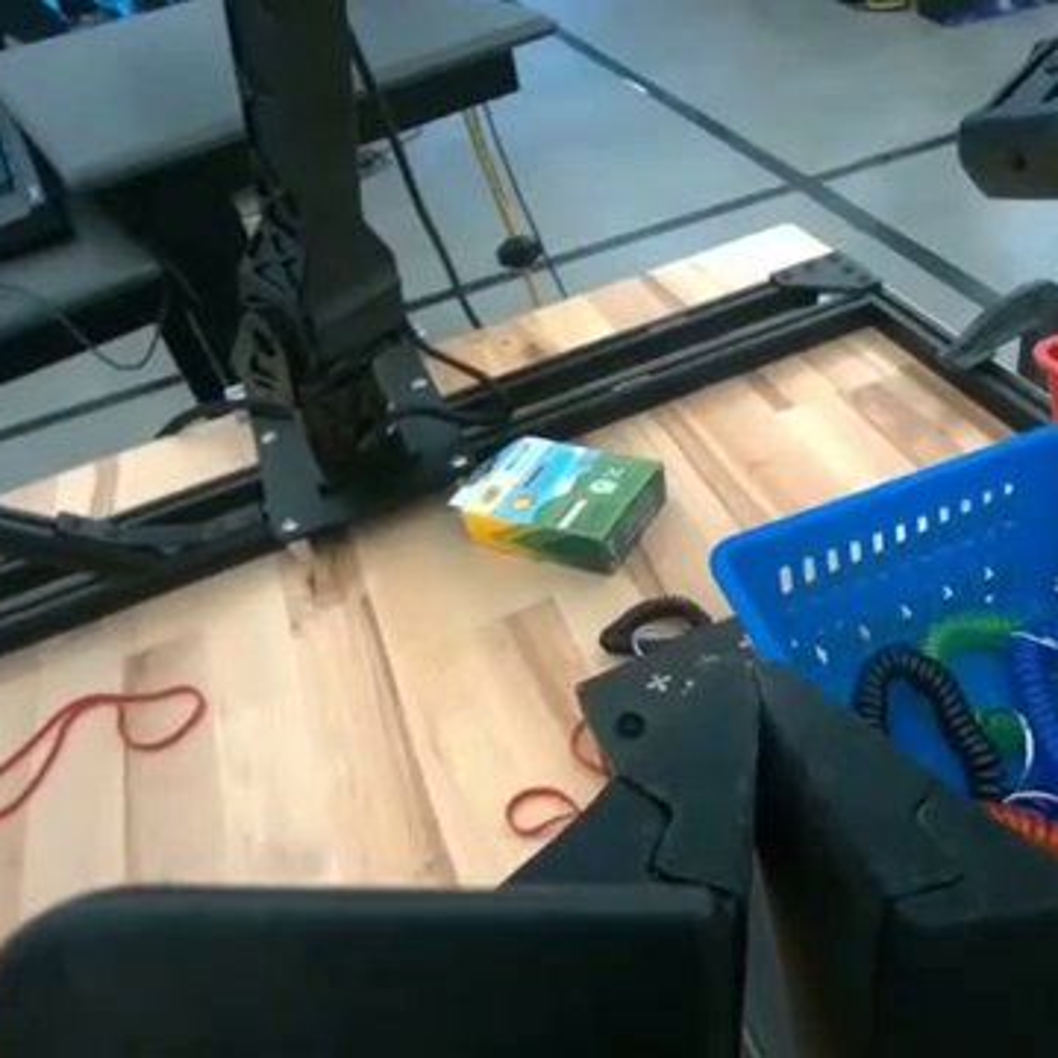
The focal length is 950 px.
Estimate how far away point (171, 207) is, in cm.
80.9
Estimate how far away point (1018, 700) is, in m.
0.25
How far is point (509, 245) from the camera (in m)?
1.27
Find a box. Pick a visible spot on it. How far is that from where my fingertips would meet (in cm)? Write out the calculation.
Where the fingertips would meet: pixel (766, 696), depth: about 10.9 cm
Box: pixel (559, 501), depth: about 54.1 cm
Ahead = object depth - fingertip depth = 54.1 - 10.9 = 43.2 cm
Right of the fingertips: about -7.5 cm
Down from the fingertips: about -3.8 cm
Distance = sqrt(ahead^2 + right^2 + down^2) = sqrt(43.2^2 + (-7.5)^2 + (-3.8)^2) = 44.0 cm
